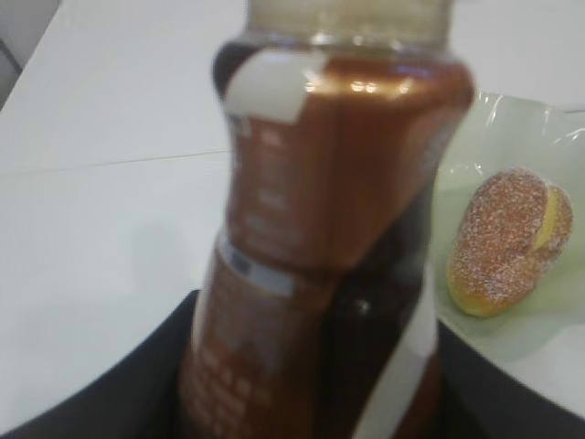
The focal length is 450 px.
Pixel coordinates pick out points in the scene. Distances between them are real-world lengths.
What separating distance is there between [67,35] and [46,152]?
0.236m

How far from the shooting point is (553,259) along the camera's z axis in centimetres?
27.0

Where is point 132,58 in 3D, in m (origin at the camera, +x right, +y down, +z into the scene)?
(-0.199, -0.180, 0.559)

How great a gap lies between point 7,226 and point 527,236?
422 mm

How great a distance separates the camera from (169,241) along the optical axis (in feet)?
1.232

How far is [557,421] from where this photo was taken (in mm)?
65

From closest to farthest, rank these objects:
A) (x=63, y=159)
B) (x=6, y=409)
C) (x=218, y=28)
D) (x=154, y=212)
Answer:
(x=6, y=409)
(x=154, y=212)
(x=63, y=159)
(x=218, y=28)

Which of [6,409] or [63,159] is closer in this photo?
[6,409]

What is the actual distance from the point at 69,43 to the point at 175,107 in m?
0.233

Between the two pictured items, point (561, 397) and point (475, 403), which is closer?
point (475, 403)

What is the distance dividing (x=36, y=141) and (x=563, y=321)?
49.8 cm

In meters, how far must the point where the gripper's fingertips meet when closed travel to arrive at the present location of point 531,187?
0.227

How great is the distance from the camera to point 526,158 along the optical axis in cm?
35.2

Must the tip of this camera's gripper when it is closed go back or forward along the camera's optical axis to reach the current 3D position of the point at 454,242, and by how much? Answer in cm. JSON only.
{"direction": "forward", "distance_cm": 17.5}

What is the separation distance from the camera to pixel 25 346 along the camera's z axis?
0.332 meters

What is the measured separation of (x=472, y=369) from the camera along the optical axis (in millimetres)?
81

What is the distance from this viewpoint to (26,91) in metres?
0.543

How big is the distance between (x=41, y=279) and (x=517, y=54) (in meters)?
0.501

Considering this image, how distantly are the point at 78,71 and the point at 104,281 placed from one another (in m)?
0.320

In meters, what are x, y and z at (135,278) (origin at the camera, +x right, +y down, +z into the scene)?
(-0.124, 0.058, 0.357)

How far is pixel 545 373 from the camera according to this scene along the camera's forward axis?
27.6 centimetres

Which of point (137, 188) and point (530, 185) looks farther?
point (137, 188)

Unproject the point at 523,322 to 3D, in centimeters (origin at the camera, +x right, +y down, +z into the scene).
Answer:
(13.6, 7.0, 26.8)

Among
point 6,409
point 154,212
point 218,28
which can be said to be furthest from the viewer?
point 218,28

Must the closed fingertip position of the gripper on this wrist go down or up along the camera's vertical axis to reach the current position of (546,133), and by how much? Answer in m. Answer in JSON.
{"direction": "up", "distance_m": 0.085}

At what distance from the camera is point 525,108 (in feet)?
1.149

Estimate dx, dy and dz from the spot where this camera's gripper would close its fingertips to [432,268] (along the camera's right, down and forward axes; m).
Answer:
(0.097, 0.014, 0.201)
